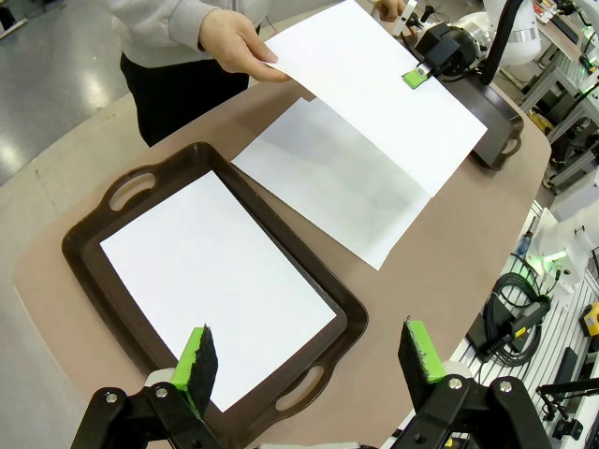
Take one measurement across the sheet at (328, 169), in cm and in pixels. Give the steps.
True span ≈ 30.2 cm
Opposite edges: (270, 126), (407, 229)
Apparent span = √((407 − 270)² + (229 − 126)²) = 171 px
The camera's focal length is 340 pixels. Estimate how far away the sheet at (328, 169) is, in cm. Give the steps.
Distance from the camera = focal length × true span / apparent span = 340 × 30.2 / 171 = 60.0 cm
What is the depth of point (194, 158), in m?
0.52
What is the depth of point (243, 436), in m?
0.38
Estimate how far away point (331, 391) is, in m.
0.44
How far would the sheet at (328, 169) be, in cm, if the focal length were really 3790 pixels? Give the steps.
Distance from the camera = focal length × true span / apparent span = 3790 × 30.2 / 171 = 669.3 cm
